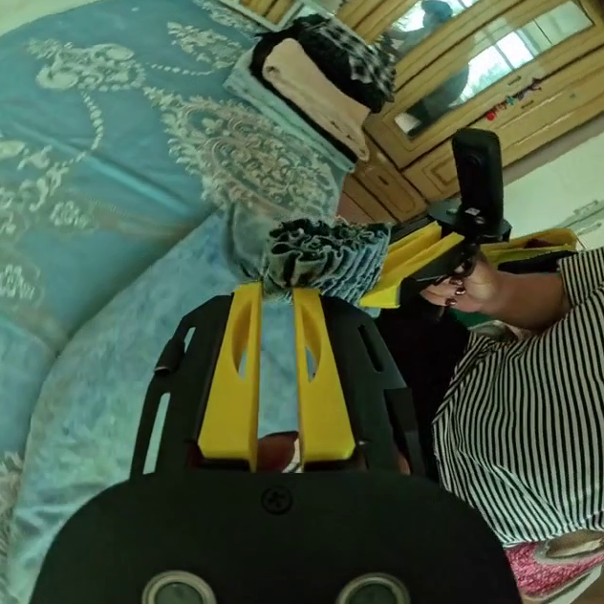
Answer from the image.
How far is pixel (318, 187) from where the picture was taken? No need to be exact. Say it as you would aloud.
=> Seventy-four centimetres
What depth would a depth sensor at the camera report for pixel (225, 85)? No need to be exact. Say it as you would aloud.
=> Sixty-two centimetres
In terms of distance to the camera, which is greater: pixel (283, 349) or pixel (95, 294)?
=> Pixel (283, 349)
